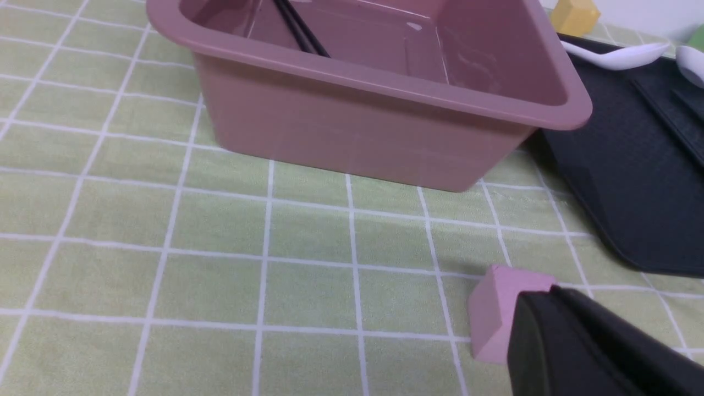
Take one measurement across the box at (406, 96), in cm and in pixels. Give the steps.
Actual size ≈ 20.1 cm
Edges: (203, 96), (588, 96)
Apparent size = 588 - 203 = 385 px
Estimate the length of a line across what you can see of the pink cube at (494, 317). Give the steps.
Actual size ≈ 4.8 cm
Edges: (472, 353), (524, 269)
Apparent size = sqrt((524 - 472)^2 + (353 - 269)^2) = 99 px
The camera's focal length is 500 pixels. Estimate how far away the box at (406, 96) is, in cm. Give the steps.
Depth = focal length * actual size / apparent size = 500 * 20.1 / 385 = 26.1 cm
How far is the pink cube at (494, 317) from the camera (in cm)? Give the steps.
Depth = focal length * actual size / apparent size = 500 * 4.8 / 99 = 24.2 cm
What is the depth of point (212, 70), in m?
0.234
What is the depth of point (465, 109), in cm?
23.3
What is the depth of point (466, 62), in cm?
40.2
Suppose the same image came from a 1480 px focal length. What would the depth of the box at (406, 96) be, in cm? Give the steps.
Depth = focal length * actual size / apparent size = 1480 * 20.1 / 385 = 77.3 cm
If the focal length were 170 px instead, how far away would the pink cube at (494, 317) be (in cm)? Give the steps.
Depth = focal length * actual size / apparent size = 170 * 4.8 / 99 = 8.2 cm
